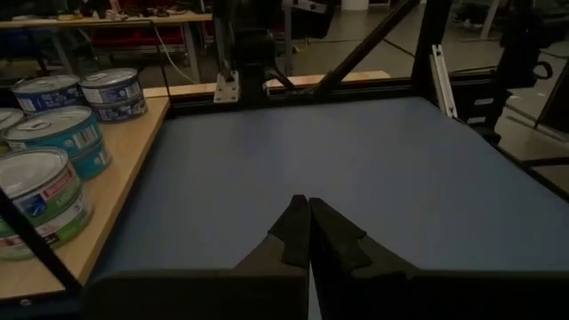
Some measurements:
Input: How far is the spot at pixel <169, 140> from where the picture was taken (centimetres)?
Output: ~49.0 centimetres
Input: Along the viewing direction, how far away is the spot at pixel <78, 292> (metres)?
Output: ~0.226 metres
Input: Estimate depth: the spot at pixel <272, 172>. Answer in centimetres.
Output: ~41.1 centimetres
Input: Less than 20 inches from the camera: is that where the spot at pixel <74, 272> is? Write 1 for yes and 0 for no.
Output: 1
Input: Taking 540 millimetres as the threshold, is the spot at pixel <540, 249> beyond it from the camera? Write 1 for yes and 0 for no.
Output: 0
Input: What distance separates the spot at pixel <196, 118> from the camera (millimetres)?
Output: ~558 millimetres
